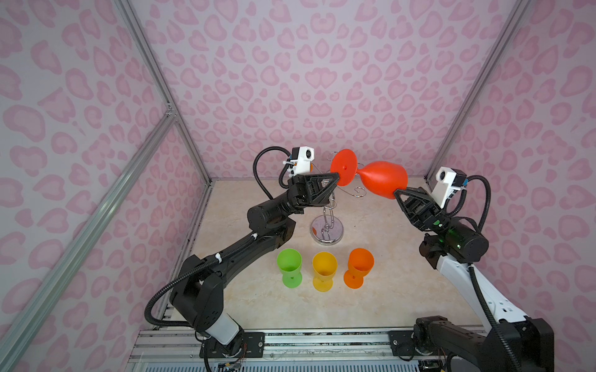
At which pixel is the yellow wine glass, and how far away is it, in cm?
(325, 264), 81.3 cm
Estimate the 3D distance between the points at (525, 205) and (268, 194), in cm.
81.0
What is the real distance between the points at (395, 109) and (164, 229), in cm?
106.7
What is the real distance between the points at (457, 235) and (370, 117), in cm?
66.2
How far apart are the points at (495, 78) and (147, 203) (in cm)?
131.8
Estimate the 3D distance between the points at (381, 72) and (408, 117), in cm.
24.8
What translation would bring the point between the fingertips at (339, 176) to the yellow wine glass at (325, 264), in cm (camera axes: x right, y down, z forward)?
-0.3, 27.9, 33.0
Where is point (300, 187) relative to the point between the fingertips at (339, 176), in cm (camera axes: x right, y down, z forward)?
-8.1, 2.1, 2.4
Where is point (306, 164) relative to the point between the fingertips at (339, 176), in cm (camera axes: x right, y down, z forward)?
-6.9, -3.3, 5.2
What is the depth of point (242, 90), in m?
0.910
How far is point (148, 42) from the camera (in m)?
0.780
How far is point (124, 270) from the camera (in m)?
0.722
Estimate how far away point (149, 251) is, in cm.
83.2
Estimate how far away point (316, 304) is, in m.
0.834
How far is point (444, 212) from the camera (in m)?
0.500
